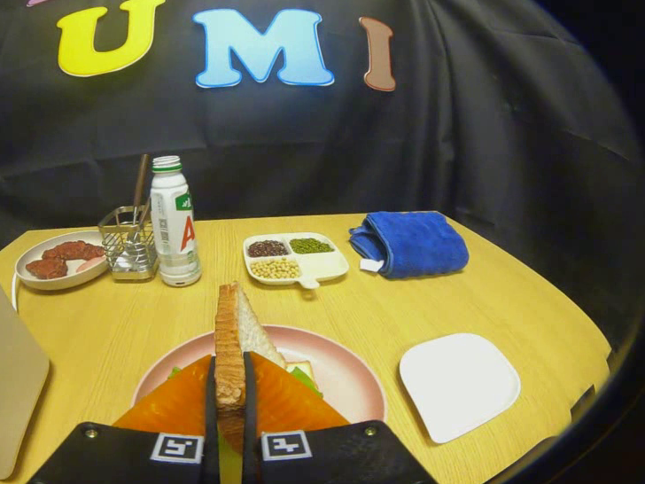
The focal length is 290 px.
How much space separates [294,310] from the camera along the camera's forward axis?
36.6 centimetres

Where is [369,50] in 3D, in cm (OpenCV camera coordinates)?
(19.8, -63.9, 68.0)

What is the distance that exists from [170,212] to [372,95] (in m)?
0.71

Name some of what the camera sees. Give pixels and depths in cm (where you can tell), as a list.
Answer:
- pink plate (345,375): 25.0 cm
- bread slice (232,347): 13.0 cm
- worktop (119,331): 26.6 cm
- white tray (459,385)

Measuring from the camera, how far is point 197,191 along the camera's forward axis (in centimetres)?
66.9

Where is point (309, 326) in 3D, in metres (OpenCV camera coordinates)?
(-0.011, 0.117, 0.341)

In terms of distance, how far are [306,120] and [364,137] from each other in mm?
186

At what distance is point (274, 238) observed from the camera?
530mm

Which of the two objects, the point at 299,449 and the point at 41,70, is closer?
the point at 299,449

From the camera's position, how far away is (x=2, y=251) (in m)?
0.35

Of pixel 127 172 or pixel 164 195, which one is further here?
pixel 127 172

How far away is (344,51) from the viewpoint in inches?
25.84

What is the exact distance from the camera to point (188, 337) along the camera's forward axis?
0.29m

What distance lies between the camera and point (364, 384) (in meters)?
0.24

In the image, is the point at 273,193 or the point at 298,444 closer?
the point at 298,444

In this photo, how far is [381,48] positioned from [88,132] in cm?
88.5

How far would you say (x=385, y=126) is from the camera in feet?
2.62

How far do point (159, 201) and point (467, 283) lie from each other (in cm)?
51.2
